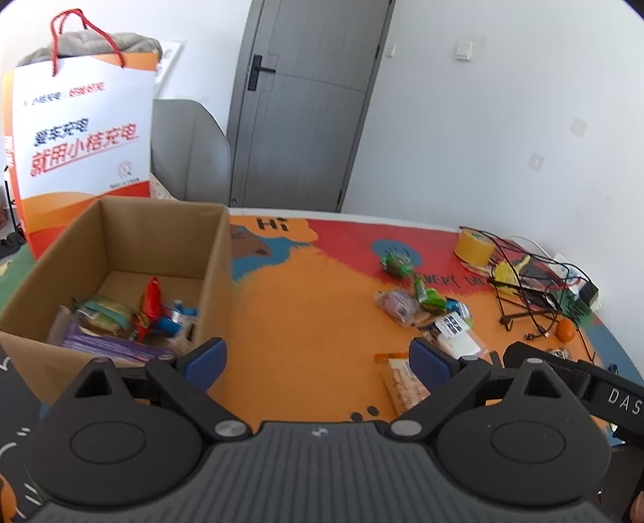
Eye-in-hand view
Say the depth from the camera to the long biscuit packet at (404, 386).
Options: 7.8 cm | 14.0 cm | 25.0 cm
25.0 cm
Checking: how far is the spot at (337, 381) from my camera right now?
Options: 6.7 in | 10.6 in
10.6 in
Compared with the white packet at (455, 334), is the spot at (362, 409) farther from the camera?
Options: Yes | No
No
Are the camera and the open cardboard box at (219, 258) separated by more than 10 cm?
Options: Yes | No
Yes
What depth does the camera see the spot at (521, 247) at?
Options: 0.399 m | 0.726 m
0.726 m
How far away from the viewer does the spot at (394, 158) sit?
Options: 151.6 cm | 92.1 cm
151.6 cm
